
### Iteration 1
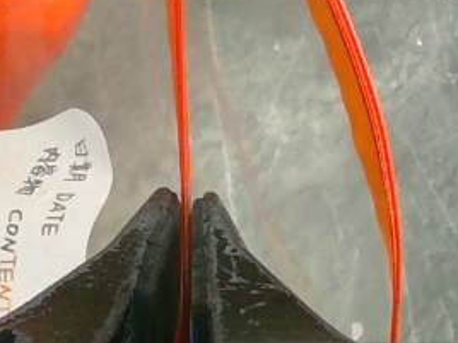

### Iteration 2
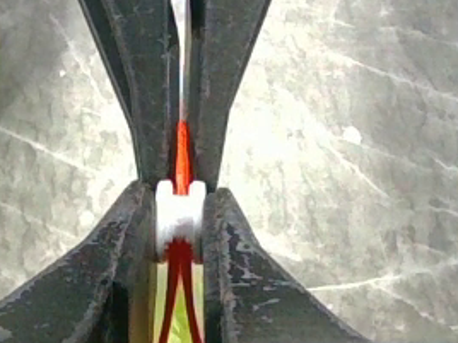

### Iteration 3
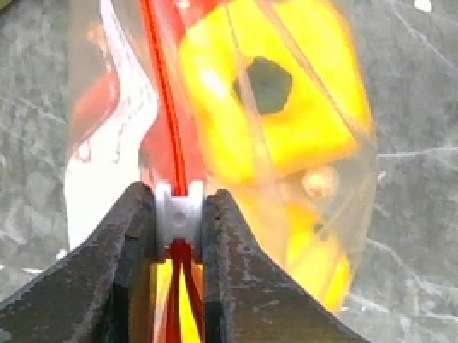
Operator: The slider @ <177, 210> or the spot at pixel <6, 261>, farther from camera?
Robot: spot at pixel <6, 261>
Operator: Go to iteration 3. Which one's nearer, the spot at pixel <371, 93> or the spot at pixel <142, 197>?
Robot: spot at pixel <142, 197>
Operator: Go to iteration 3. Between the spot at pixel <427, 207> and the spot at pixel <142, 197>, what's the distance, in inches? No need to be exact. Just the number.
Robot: 11
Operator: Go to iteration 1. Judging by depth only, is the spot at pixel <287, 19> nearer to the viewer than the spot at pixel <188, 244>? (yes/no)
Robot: no
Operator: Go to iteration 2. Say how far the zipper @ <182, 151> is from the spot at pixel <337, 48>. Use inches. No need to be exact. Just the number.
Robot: 13
